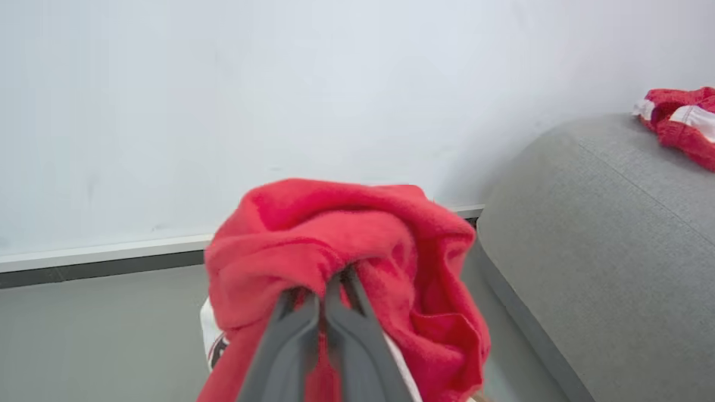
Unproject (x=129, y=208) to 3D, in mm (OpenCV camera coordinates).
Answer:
(-367, 10, 557)

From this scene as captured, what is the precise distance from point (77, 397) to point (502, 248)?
26.43 inches

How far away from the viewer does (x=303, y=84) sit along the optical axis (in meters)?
0.537

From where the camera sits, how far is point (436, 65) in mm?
593

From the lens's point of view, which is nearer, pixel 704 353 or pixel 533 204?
pixel 704 353

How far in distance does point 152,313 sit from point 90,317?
9.9 cm

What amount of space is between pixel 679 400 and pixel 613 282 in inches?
5.10

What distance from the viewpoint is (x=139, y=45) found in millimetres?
435

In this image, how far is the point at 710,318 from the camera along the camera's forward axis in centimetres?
36.8

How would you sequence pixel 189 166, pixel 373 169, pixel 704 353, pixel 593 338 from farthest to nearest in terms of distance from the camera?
1. pixel 373 169
2. pixel 189 166
3. pixel 593 338
4. pixel 704 353

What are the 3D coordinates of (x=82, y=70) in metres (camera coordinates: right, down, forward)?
(-0.337, -0.163, 0.426)

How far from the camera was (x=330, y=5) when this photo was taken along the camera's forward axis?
0.488m

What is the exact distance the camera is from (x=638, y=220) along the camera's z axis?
1.449ft

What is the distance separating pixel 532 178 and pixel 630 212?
0.449ft

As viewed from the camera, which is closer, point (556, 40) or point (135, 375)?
point (135, 375)

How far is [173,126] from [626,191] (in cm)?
57.9

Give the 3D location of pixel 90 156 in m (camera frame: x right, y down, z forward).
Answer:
(-0.379, -0.066, 0.489)

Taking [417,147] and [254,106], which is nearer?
[254,106]

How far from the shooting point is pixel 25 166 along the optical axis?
1.520 feet

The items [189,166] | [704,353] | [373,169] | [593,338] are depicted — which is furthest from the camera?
[373,169]

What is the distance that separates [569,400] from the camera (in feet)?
1.882

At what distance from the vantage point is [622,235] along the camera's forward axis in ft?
1.476

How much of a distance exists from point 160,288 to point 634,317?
26.68 inches
